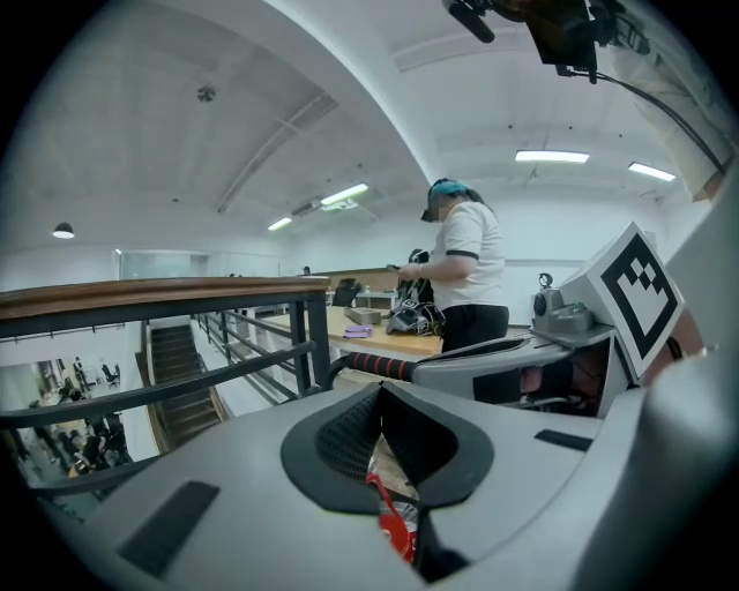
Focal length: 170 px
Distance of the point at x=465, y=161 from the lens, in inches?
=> 105.5 in
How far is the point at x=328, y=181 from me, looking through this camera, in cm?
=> 357.4 cm
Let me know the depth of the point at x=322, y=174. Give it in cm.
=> 328.6 cm
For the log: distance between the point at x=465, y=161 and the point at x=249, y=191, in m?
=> 4.970 m
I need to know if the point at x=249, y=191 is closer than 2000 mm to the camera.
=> nope
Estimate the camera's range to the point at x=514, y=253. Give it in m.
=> 3.067 m
